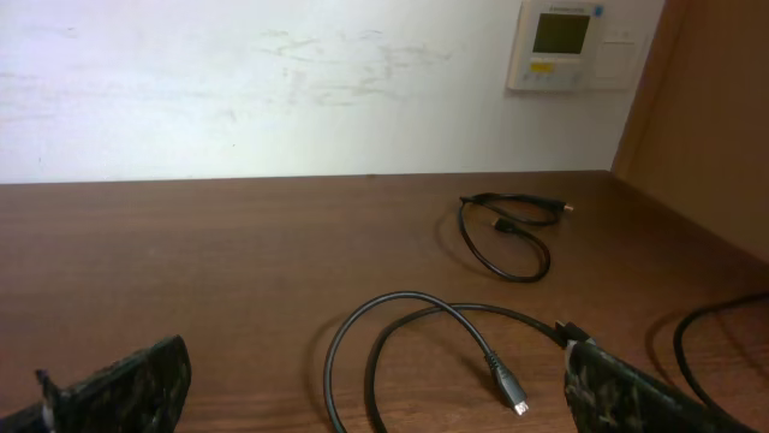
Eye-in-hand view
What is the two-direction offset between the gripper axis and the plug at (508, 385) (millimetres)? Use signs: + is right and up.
[+93, -161]
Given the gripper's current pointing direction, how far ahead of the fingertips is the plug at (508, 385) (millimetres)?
136
